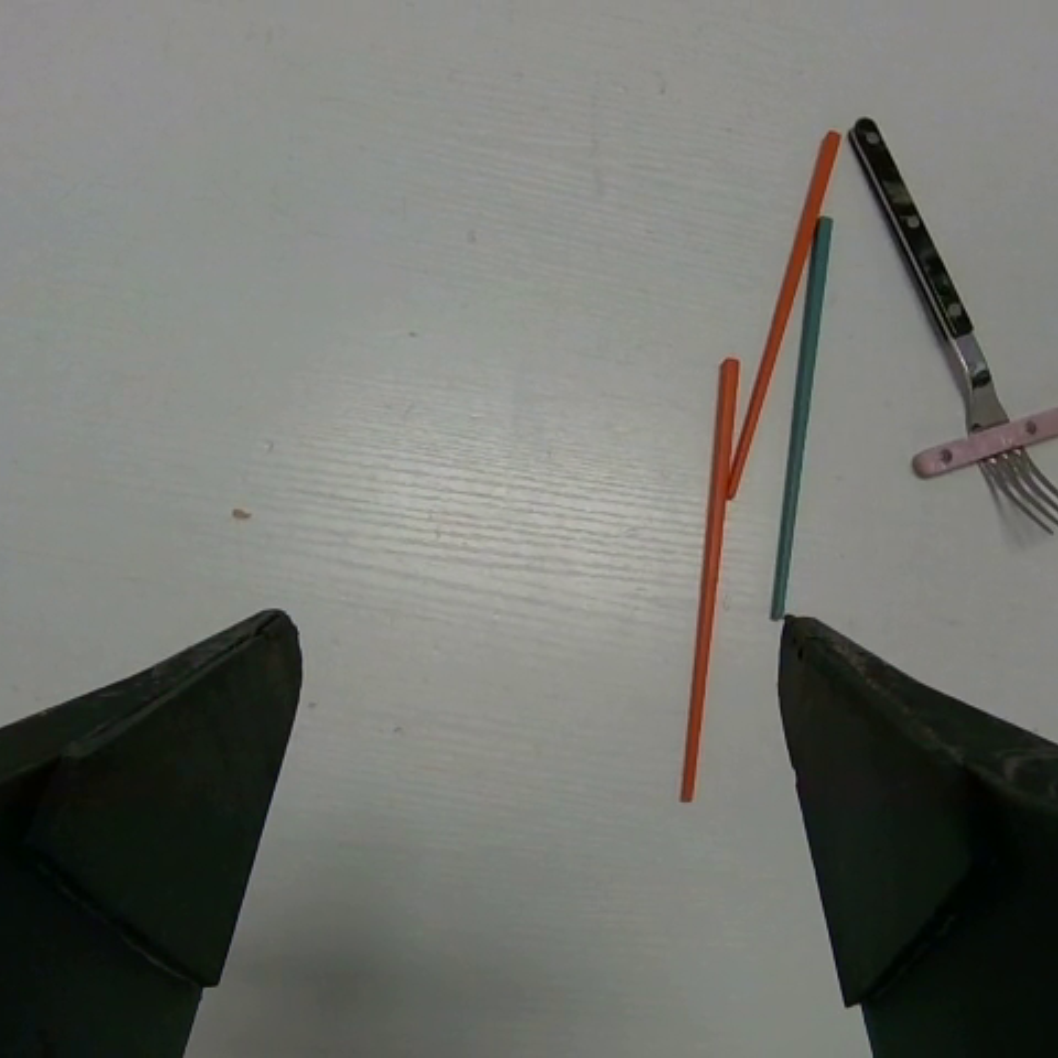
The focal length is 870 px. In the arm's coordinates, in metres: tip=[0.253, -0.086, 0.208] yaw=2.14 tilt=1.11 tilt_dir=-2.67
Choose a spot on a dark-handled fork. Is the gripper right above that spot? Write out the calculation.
Dark-handled fork: at (1010, 472)
Spot straight below the gripper: (454, 687)
Gap right in the picture ≈ 0.248 m
Gap up in the picture ≈ 0.100 m
Picture right, in the arm's axes = (cos(yaw), sin(yaw)) = (cos(2.14), sin(2.14)) = (-0.539, 0.842)
Picture up, in the arm's axes = (-sin(yaw), cos(yaw)) = (-0.842, -0.539)
Move = gap right × picture right + gap up × picture up = 0.248 × (-0.539, 0.842) + 0.100 × (-0.842, -0.539) = (-0.218, 0.155) m
New position = tip + move = (0.253, -0.086) + (-0.218, 0.155) = (0.035, 0.069) m
Length of the move = √((-0.218)² + 0.155²) = 0.267 m
Lined up (within 0.02 m)? 0.267 ≥ 0.02, so no
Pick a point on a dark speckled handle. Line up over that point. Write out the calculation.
Dark speckled handle: at (907, 225)
Spot straight below the gripper: (454, 687)
Gap right in the picture ≈ 0.199 m
Gap up in the picture ≈ 0.212 m
Picture right, in the arm's axes = (cos(yaw), sin(yaw)) = (cos(2.14), sin(2.14)) = (-0.539, 0.842)
Picture up, in the arm's axes = (-sin(yaw), cos(yaw)) = (-0.842, -0.539)
Move = gap right × picture right + gap up × picture up = 0.199 × (-0.539, 0.842) + 0.212 × (-0.842, -0.539) = (-0.286, 0.053) m
New position = tip + move = (0.253, -0.086) + (-0.286, 0.053) = (-0.033, -0.033) m
Length of the move = √((-0.286)² + 0.053²) = 0.291 m
Lined up before the move (within 0.02 m)? 0.291 ≥ 0.02, so no
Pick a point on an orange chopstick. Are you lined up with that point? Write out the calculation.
Orange chopstick: at (805, 236)
Spot straight below the gripper: (454, 687)
Gap right in the picture ≈ 0.152 m
Gap up in the picture ≈ 0.206 m
Picture right, in the arm's axes = (cos(yaw), sin(yaw)) = (cos(2.14), sin(2.14)) = (-0.539, 0.842)
Picture up, in the arm's axes = (-sin(yaw), cos(yaw)) = (-0.842, -0.539)
Move = gap right × picture right + gap up × picture up = 0.152 × (-0.539, 0.842) + 0.206 × (-0.842, -0.539) = (-0.255, 0.017) m
New position = tip + move = (0.253, -0.086) + (-0.255, 0.017) = (-0.002, -0.069) m
Length of the move = √((-0.255)² + 0.017²) = 0.256 m
Lined up (within 0.02 m)? 0.256 ≥ 0.02, so no
